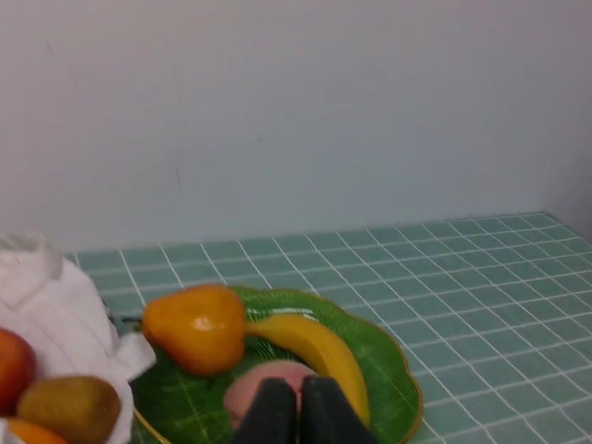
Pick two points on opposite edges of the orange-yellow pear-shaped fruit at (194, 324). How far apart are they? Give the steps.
True span ≈ 7.3 cm
Endpoints: (183, 290), (212, 375)
Span in the image = √((212 − 183)² + (375 − 290)²) = 90 px
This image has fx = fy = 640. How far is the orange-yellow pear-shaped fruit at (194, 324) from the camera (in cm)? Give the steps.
Depth = focal length × true span / span in the image = 640 × 7.3 / 90 = 51.9 cm
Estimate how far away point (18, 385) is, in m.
0.441
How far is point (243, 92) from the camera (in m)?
0.684
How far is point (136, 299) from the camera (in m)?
0.640
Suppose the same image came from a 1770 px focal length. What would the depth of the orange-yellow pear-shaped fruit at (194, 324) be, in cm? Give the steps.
Depth = focal length × true span / span in the image = 1770 × 7.3 / 90 = 143.6 cm
